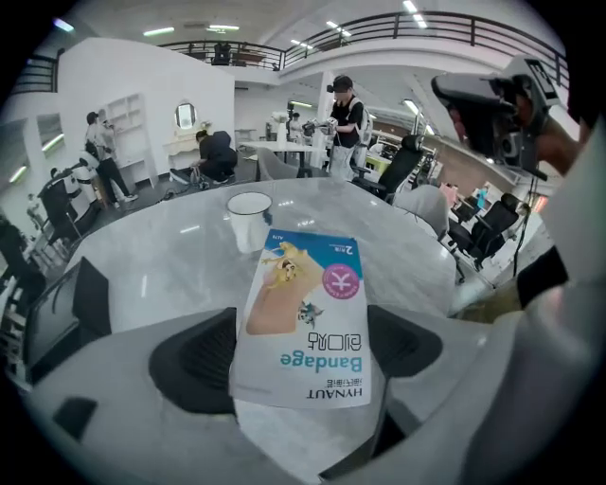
Operator: Say the depth of point (426, 266). Use inches. A rough figure will do.
Robot: 12 in
Operator: From where this photo was taken, how far away is the white mug @ (248, 218)? Use inches. A rough figure will do. Not visible? Then just say "absent".
Robot: 8 in
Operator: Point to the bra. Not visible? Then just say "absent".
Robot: absent
